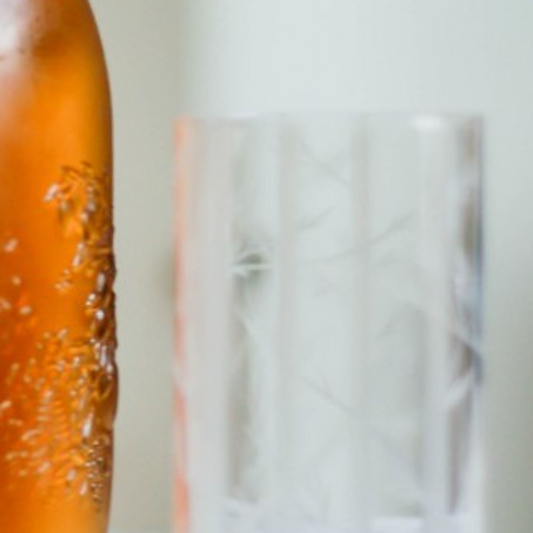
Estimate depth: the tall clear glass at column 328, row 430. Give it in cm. Its depth is about 67.0 centimeters.
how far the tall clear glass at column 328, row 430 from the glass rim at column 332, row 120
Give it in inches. I get 2.6 inches.
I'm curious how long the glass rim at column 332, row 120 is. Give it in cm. It comes to about 6.6 centimeters.
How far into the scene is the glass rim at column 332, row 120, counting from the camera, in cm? The depth is 67.0 centimeters.
